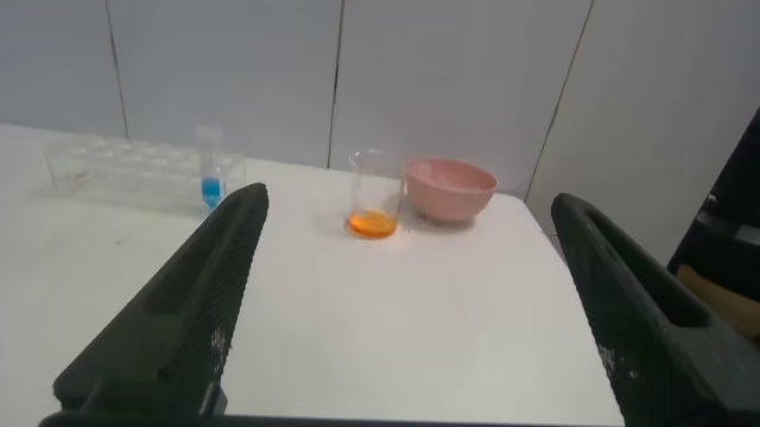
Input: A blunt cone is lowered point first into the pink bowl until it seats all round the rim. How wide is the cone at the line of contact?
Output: Around 14.0 cm.
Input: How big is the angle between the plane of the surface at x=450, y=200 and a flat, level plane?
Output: Around 73°.
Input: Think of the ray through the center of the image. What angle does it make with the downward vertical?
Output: Around 64°.
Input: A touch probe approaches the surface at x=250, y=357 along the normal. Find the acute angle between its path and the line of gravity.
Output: Around 0°.
